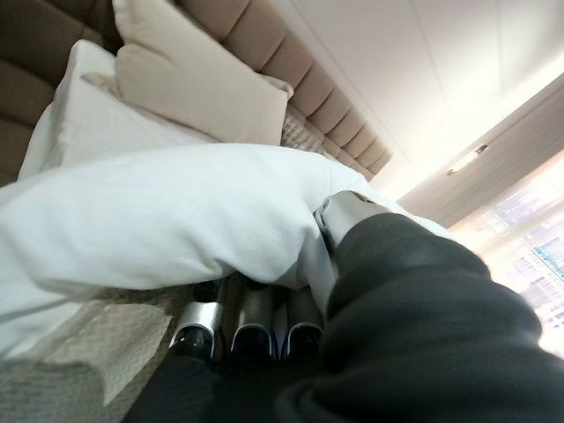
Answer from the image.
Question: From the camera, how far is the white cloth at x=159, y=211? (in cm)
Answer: ~9.4 cm

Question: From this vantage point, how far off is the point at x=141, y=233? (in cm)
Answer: ~9.2 cm

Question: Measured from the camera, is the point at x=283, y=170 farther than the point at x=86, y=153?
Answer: No

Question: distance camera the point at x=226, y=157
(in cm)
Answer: ~10.8 cm

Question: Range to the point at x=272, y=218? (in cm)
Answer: ~10.5 cm

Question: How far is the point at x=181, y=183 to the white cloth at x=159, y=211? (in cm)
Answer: ~1.3 cm

